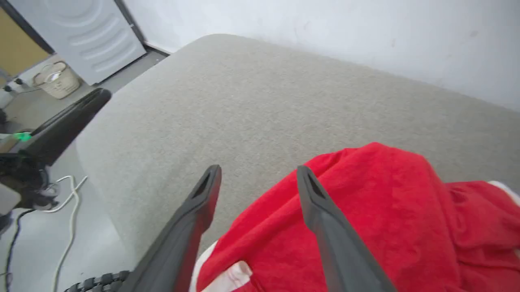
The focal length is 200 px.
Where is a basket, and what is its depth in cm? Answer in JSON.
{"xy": [57, 79], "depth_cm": 132.7}
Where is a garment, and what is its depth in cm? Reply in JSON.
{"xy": [366, 219], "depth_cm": 17.6}
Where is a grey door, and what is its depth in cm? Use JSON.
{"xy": [81, 32], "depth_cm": 119.4}
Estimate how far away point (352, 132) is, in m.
0.27
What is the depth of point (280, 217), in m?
0.20
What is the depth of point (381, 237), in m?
0.17
